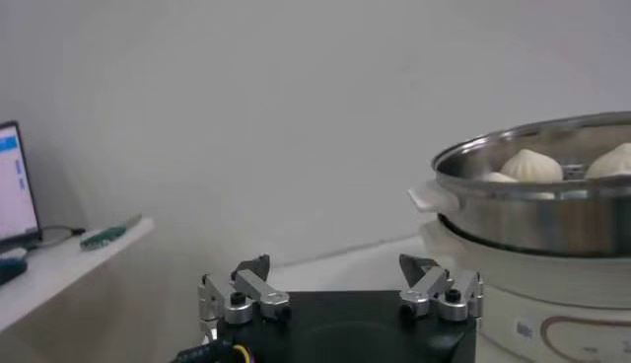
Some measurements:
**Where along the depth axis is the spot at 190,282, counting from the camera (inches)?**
The camera is 30.8 inches from the spot at 190,282.

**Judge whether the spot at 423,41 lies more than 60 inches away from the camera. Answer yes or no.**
No

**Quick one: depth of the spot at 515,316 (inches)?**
Roughly 13.7 inches.

